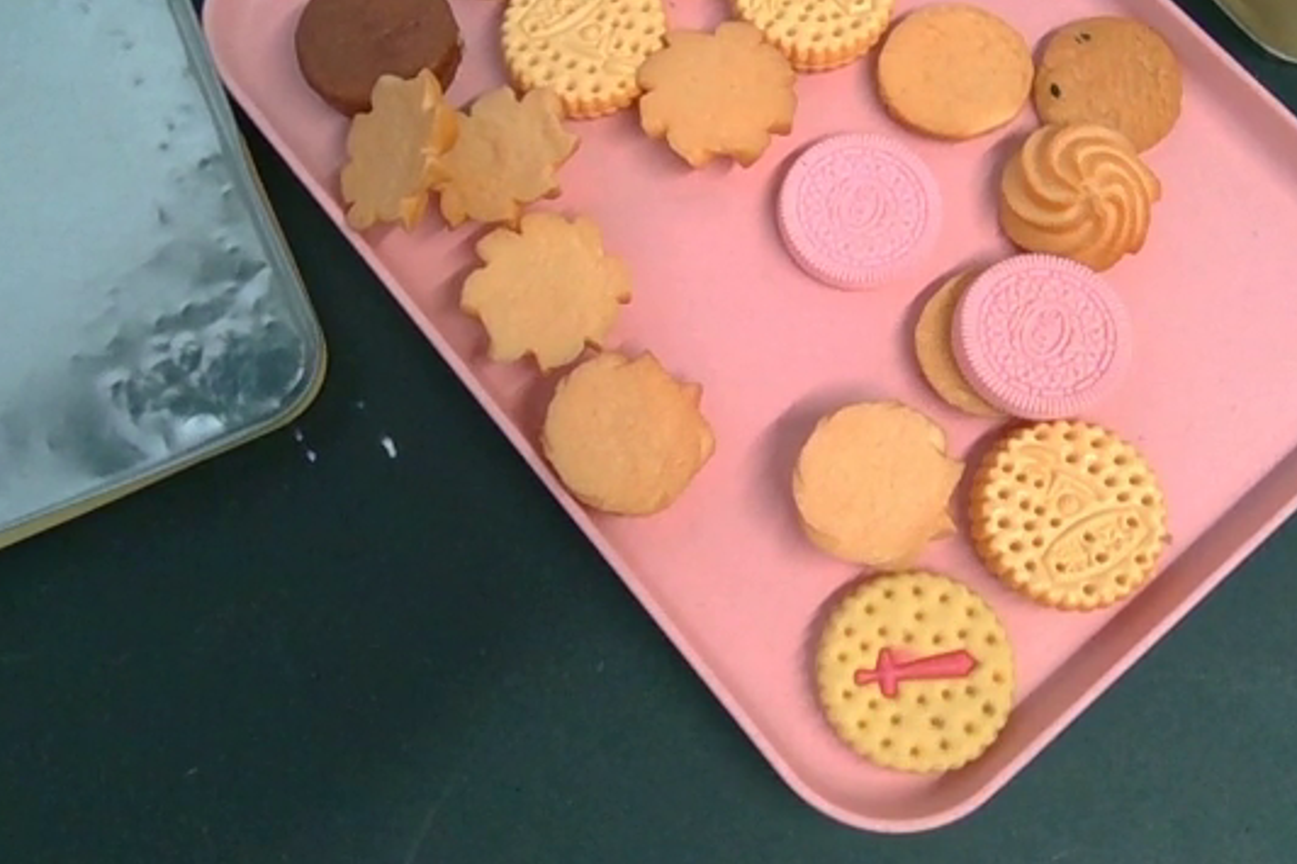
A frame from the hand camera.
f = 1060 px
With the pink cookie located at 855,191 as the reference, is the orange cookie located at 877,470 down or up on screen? down
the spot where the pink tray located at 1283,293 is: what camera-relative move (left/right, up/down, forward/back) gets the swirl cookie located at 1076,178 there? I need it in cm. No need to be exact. right 6; down 3; forward 1
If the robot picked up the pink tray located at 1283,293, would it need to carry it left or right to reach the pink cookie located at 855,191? left
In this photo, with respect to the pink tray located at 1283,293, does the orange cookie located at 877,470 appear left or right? left
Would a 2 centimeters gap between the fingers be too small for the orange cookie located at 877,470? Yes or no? yes
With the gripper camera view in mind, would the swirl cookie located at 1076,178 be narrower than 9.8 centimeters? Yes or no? yes
